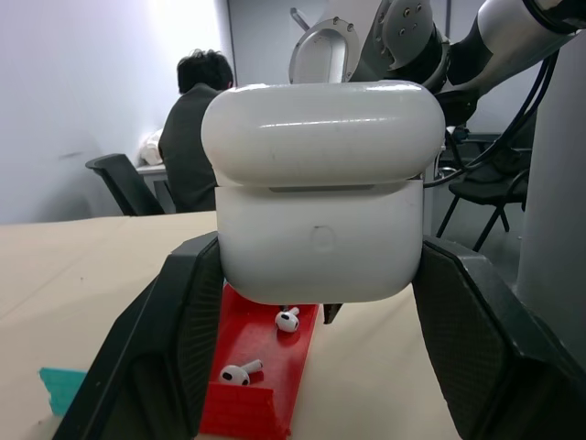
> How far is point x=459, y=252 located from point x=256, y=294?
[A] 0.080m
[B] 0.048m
B
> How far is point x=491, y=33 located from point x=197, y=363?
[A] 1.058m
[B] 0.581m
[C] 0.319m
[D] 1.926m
C
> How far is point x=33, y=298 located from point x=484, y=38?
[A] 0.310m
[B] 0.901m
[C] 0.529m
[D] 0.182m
C
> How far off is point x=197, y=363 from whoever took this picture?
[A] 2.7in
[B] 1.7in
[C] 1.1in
A
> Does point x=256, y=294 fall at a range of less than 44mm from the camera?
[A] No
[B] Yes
A
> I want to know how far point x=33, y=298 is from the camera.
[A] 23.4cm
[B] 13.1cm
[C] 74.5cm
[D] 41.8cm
D
